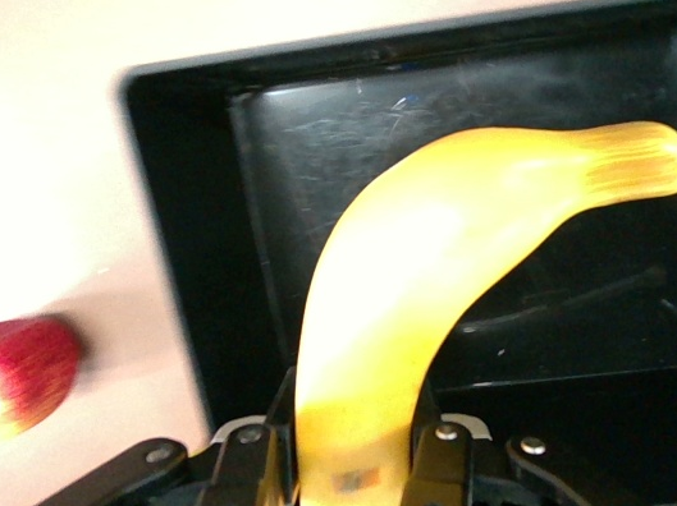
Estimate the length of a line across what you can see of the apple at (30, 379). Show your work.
Actual size ≈ 6.7 cm
Edge pixels: (30, 318), (30, 427)
Apparent size = 427 - 318 = 109 px
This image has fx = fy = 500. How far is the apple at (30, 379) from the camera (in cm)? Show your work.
Depth = focal length × actual size / apparent size = 500 × 6.7 / 109 = 30.7 cm
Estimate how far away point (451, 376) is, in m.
0.339
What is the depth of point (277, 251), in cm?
32.1
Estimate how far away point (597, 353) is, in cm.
32.9
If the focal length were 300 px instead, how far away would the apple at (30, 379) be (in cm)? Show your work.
Depth = focal length × actual size / apparent size = 300 × 6.7 / 109 = 18.4 cm
